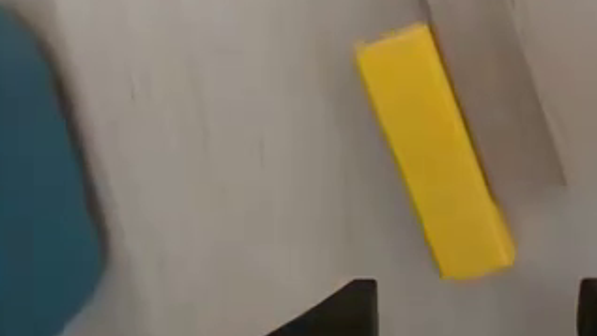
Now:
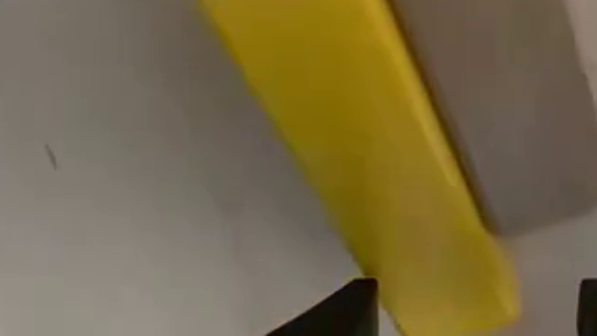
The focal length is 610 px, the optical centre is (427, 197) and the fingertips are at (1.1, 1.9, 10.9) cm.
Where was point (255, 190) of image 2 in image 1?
[364, 173]
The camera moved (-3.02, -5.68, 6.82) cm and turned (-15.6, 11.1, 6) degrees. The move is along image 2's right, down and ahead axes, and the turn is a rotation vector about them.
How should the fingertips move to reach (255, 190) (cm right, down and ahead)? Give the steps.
In image 1: (364, 173)
Lens distortion: small
With the camera's turn undone = (364, 173) rotated by (15.6, -11.1, -6) degrees = (222, 10)
Shift in y = 10 - 190 = -180 px
Pixels from centre = 10 - 197 = -187 px
Depth = (focal length * move down - pixels from centre * move ahead) / shift = (610 * (-5.68) - (-187) * 6.82) / (-180) = (-3464.8 - (-1275.34)) / (-180) = -2189.46 / (-180) = 12.2 cm
Right of the camera = (x - centre x) * depth / focal length = (255 - 427) * 12.2 / 610 = -3.4 cm
Down from the camera = (y - centre y) * depth / focal length = (190 - 197) * 12.2 / 610 = -0.1 cm
Offset = (right, down, depth) - fingertips = (-3.4, -0.1, 12.2) - (1.1, 1.9, 10.9) = (-4.5, -2.0, 1.3) cm
Would the fingertips close on that exact spot? no
